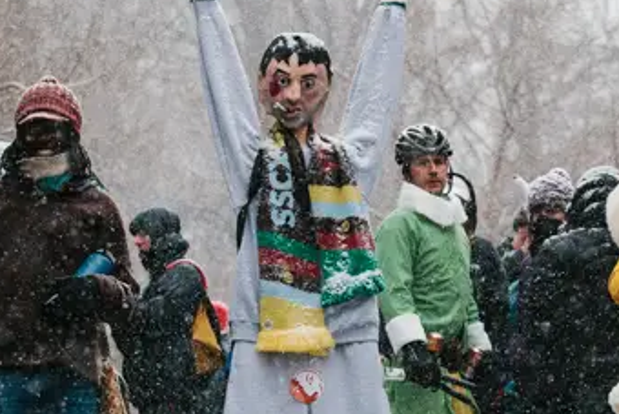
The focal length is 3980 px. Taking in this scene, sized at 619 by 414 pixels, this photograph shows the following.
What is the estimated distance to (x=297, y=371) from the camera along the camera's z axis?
14470 mm

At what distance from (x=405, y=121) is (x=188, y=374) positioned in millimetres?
49590

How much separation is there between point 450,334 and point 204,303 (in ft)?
15.6

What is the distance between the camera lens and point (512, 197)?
68.8 meters

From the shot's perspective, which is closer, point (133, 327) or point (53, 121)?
point (53, 121)

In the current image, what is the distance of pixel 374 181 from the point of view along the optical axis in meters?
15.4

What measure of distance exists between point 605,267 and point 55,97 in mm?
5058

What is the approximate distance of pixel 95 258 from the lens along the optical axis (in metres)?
15.6

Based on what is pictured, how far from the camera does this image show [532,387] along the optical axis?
21.3 metres

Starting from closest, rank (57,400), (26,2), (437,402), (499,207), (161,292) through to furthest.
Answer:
1. (57,400)
2. (437,402)
3. (161,292)
4. (26,2)
5. (499,207)

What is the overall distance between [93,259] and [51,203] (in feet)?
1.16

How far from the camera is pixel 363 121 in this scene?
1493 cm

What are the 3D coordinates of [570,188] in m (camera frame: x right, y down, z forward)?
(1.50, -0.10, 22.85)

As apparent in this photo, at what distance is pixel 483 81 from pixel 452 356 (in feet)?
174

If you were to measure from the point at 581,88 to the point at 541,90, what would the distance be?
78.9 inches

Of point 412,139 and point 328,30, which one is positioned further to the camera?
point 328,30

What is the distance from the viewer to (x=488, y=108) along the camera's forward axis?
73152mm

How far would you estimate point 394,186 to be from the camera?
232ft

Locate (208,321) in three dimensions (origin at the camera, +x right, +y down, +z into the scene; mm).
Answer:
(-631, 716, 24853)

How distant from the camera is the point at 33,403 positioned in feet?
50.4

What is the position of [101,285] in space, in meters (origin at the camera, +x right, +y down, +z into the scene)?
(-0.80, 0.30, 15.22)

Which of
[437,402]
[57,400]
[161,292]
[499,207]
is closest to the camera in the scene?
[57,400]

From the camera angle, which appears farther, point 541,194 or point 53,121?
point 541,194
